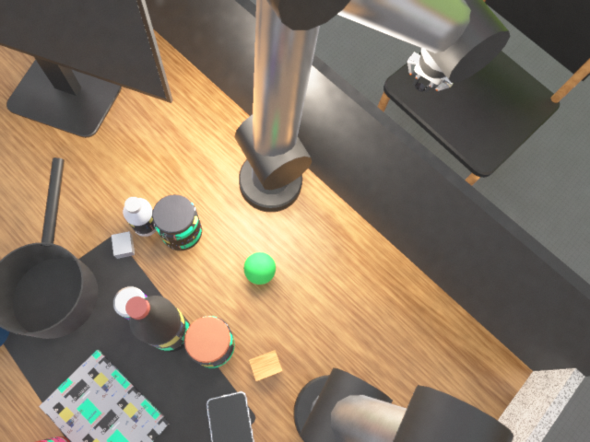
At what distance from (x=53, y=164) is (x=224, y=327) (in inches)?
18.25

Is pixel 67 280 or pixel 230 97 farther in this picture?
pixel 230 97

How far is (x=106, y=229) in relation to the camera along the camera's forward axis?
0.99 m

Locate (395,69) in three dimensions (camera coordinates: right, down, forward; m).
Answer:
(0.442, -0.669, 2.059)

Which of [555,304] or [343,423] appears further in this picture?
[555,304]

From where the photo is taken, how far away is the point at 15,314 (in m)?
0.92

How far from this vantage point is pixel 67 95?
1.09 metres

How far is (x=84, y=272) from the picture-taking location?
0.88m

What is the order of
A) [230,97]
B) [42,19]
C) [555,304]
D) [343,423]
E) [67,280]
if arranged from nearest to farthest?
[343,423] → [555,304] → [42,19] → [67,280] → [230,97]

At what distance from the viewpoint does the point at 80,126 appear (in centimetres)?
106.1

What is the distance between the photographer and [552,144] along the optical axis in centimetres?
199.0

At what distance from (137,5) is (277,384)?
71.1 cm

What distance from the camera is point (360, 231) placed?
1.04 m

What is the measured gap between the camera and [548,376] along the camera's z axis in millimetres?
892

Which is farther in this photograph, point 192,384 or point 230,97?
point 230,97

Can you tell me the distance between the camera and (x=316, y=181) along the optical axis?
3.517 ft

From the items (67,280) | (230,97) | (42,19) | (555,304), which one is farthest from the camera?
(230,97)

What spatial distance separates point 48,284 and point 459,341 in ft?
2.79

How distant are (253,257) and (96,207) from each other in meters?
0.37

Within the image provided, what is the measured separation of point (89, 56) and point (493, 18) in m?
0.72

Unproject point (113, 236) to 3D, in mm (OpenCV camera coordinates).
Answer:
(-375, 31, 966)

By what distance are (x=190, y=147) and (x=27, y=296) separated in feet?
1.50

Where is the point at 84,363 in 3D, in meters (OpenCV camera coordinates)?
(-0.402, 0.272, 0.889)
